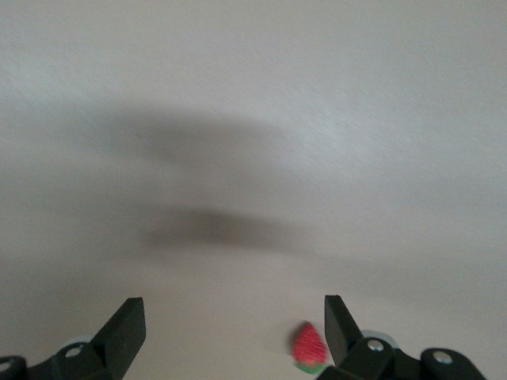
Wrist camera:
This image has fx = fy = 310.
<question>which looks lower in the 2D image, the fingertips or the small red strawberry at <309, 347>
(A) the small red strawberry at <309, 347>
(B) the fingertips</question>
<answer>(A)</answer>
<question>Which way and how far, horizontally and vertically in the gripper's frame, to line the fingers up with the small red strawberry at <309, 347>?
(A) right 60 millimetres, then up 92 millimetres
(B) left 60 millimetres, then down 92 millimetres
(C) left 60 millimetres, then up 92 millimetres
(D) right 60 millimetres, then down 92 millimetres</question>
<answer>(D)</answer>
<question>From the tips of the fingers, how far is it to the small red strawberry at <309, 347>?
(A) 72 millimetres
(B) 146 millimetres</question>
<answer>(B)</answer>
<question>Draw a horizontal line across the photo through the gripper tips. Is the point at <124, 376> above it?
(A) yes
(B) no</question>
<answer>(B)</answer>
